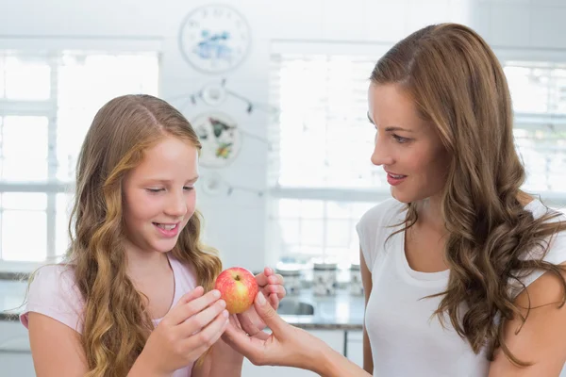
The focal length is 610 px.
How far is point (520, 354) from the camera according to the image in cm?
114

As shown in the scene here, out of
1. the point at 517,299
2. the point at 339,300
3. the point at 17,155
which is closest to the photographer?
the point at 517,299

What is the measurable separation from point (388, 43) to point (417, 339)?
2952 mm

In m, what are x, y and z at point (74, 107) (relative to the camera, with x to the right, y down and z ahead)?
(-1.38, -0.53, 4.04)

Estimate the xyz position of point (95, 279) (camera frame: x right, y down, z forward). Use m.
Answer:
(-0.39, 0.19, 1.28)

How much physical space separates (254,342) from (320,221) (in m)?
2.86

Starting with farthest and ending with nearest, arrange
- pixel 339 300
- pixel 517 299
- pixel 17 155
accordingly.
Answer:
pixel 17 155
pixel 339 300
pixel 517 299

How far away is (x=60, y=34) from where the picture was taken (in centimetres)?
394

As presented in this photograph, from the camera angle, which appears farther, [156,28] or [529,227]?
[156,28]

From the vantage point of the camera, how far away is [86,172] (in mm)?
1327

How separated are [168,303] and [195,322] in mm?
337

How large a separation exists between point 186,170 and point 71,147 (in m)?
3.00

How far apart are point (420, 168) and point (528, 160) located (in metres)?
3.11

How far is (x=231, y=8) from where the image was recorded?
387cm

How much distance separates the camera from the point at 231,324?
1.29m

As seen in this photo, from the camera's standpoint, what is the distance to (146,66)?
4.01 metres

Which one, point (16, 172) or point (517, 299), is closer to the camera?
point (517, 299)

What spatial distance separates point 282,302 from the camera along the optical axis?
341cm

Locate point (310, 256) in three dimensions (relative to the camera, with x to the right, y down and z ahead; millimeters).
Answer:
(188, 461, 4113)

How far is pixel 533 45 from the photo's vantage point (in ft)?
13.0

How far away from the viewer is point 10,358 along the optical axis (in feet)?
9.31

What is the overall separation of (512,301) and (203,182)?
289 centimetres

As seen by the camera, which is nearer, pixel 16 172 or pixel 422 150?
pixel 422 150
